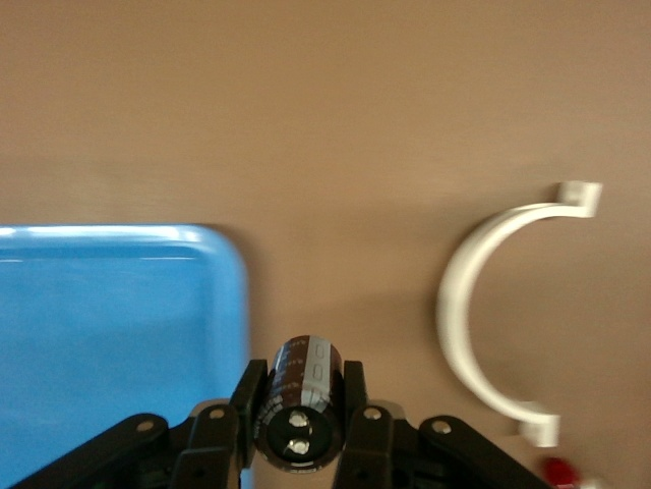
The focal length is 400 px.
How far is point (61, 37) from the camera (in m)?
0.259
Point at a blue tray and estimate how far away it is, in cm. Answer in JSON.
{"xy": [123, 318], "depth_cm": 27.7}
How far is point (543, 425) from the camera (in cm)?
28.9
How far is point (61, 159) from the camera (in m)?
0.265
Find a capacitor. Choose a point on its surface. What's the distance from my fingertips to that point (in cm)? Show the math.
Where the fingertips would meet: at (303, 398), depth ~ 16.4 cm
Capacitor: at (299, 425), depth ~ 12.1 cm
Forward = object depth - fingertip depth = 12.1 - 16.4 = -4.3 cm
Right of the fingertips ~ 0.1 cm
Down from the fingertips ~ -0.8 cm
Distance = sqrt(forward**2 + right**2 + down**2) = sqrt((-4.3)**2 + 0.1**2 + (-0.8)**2) = 4.4 cm
